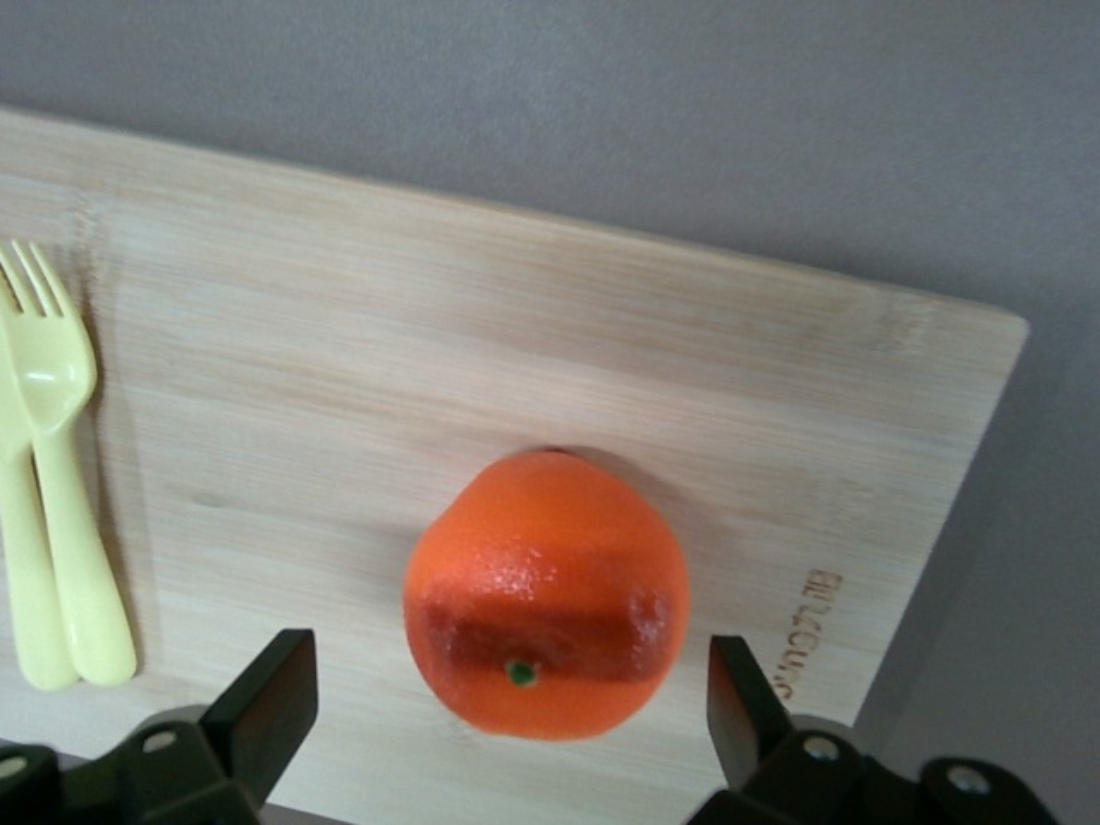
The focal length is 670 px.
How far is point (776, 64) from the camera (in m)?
0.169
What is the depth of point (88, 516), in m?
0.215
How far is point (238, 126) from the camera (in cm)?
18.7
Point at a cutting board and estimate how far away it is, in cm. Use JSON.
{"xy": [516, 378], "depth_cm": 19.1}
